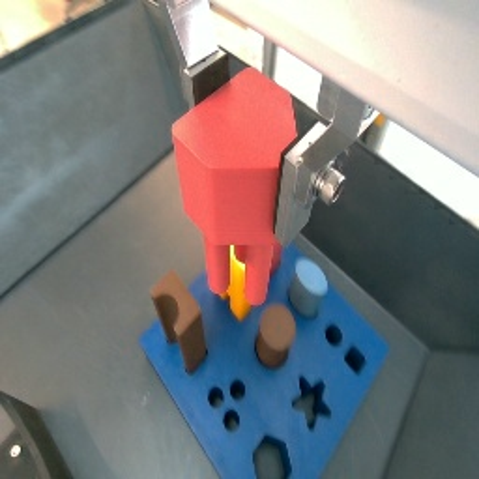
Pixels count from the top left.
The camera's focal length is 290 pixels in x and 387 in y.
Measure the width of the brown cylinder from the image.

1.4 in

What depth does the camera see the brown cylinder at?

12.8 in

